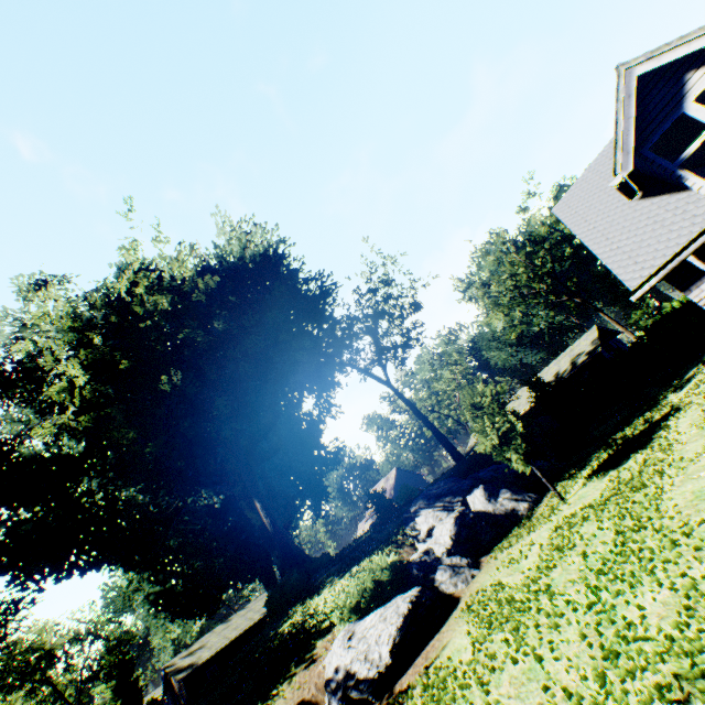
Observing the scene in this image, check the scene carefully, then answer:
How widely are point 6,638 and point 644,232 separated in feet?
122

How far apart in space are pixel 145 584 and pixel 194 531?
5917 mm

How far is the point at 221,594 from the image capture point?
35625mm

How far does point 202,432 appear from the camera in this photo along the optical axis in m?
24.0

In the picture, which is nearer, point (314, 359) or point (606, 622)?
point (606, 622)

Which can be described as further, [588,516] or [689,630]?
[588,516]

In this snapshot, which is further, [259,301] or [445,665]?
[259,301]

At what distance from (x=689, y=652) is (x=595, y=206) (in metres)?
11.2

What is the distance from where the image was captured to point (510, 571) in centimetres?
995

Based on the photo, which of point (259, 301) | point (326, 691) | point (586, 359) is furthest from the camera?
point (586, 359)

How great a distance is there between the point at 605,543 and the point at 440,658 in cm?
455

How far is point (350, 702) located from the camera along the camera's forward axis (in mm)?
8633

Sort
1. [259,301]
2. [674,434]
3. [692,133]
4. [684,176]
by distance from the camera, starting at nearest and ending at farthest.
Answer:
1. [684,176]
2. [674,434]
3. [692,133]
4. [259,301]

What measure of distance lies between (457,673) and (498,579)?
11.6 feet

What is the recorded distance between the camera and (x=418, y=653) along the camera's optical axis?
9.32 metres

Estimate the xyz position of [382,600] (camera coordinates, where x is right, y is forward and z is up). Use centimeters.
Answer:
(103, 1193, -841)

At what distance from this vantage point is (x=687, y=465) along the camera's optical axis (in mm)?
8016

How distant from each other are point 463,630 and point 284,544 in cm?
1629

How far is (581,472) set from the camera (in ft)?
47.0

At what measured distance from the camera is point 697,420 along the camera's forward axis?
32.9ft

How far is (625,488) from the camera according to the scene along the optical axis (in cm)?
928

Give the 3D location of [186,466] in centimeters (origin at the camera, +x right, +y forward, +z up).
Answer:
(-1045, 2222, -719)

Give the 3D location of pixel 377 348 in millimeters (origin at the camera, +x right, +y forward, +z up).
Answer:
(2172, 30891, 338)
